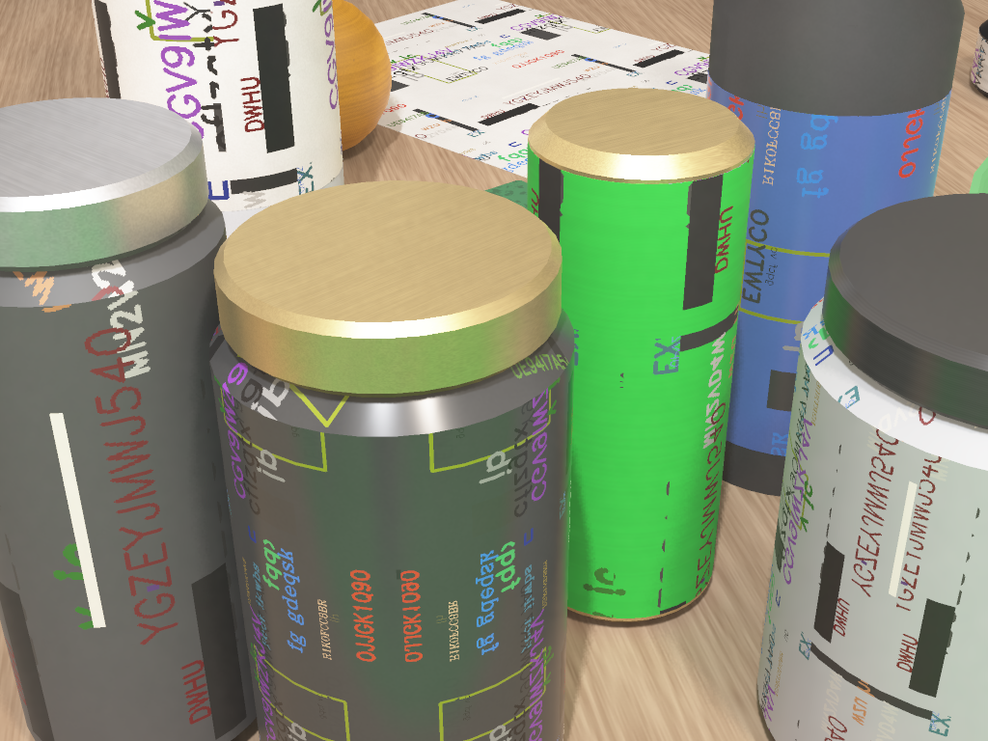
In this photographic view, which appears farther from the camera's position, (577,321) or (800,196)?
(800,196)

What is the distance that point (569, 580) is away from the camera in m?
0.356

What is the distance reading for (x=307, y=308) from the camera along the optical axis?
23.2 centimetres

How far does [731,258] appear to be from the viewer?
0.314 metres

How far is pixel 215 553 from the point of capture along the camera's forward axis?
0.963 ft

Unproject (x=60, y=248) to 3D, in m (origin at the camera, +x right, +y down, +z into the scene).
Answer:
(-0.079, -0.022, 0.245)

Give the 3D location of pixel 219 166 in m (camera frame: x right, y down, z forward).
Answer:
(-0.100, -0.075, 0.491)

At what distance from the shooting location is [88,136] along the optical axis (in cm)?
26.7

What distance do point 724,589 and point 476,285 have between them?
0.169 meters

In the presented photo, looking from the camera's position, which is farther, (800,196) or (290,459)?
(800,196)

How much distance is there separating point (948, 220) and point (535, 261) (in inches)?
3.96

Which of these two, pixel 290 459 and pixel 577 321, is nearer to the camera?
pixel 290 459

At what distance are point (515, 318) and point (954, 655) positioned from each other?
0.371 feet

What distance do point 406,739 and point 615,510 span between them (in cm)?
9.2

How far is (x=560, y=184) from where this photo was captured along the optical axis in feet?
0.993

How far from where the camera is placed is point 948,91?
36.3 centimetres

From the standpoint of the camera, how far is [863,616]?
0.903 ft

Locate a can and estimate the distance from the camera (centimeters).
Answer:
(644, 332), 31.2 centimeters
